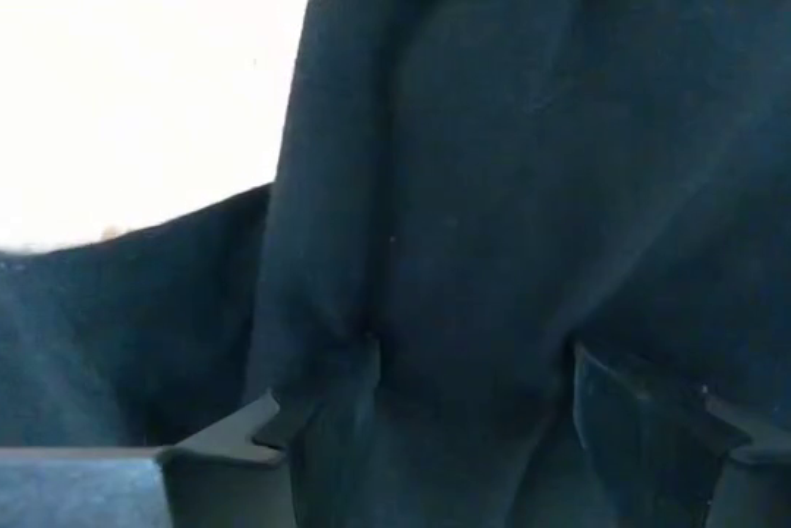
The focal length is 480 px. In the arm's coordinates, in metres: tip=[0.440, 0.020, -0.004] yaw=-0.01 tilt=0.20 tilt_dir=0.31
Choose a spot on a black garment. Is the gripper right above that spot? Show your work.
Black garment: at (585, 170)
Where the gripper would land: (468, 352)
Error right in the image ≈ 0.020 m
Error up in the image ≈ 0.041 m
Image right, in the arm's axes = (cos(yaw), sin(yaw)) = (cos(-0.01), sin(-0.01)) = (1.000, -0.010)
Image up, in the arm's axes = (-sin(yaw), cos(yaw)) = (0.010, 1.000)
Move = error right * image right + error up * image up = 0.020 * (1.000, -0.010) + 0.041 * (0.010, 1.000) = (0.020, 0.041) m
New position = tip + move = (0.440, 0.020) + (0.020, 0.041) = (0.460, 0.061) m
Length of the move = sqrt(0.020^2 + 0.041^2) = 0.046 m
Lined up (within 0.02 m)? 0.046 >= 0.02, so no
